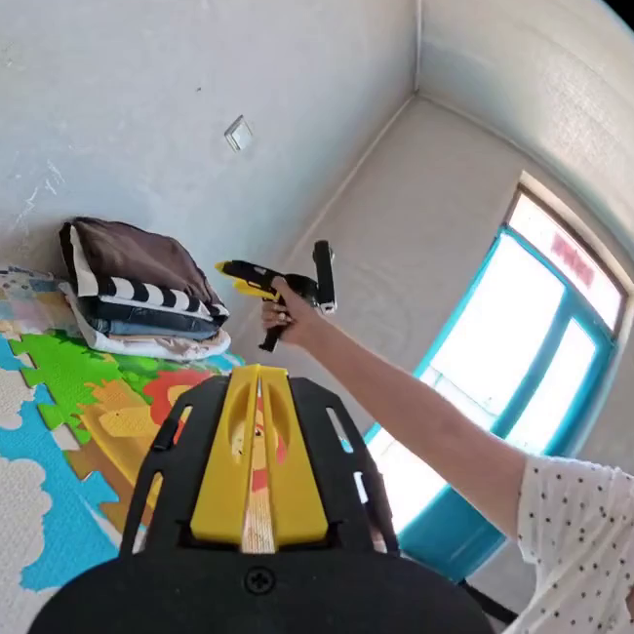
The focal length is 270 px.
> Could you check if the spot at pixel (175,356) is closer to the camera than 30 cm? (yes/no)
No.
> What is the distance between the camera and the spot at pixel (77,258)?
42.1 cm.
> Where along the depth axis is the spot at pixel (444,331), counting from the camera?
187.2 cm.
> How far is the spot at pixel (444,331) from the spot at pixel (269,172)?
149.7 cm.
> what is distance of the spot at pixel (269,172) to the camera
121.9 cm.
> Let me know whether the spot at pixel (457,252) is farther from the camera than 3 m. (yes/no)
No.
